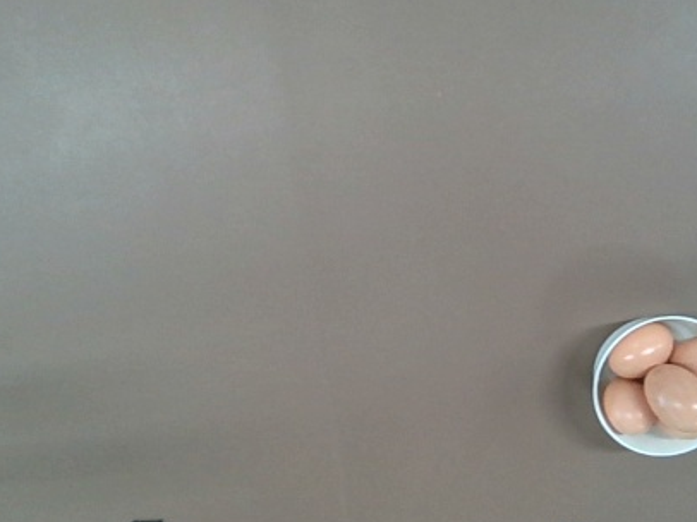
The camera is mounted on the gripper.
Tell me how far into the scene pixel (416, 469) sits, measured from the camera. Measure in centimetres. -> Approximately 58.6 cm.
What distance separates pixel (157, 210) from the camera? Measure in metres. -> The camera is 0.575 m from pixel (157, 210).
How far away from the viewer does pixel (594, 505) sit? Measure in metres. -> Maybe 0.572 m.
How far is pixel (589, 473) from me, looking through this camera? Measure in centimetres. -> I'd say 56.8 cm.
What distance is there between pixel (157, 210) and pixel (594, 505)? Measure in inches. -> Around 18.3 in, point to point.
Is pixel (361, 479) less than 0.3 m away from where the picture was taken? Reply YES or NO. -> NO
